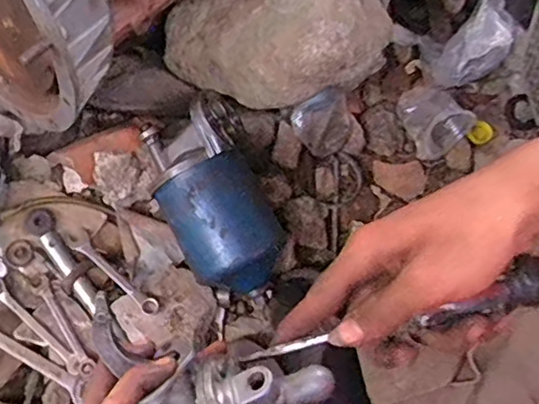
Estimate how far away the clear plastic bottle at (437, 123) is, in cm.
74.5
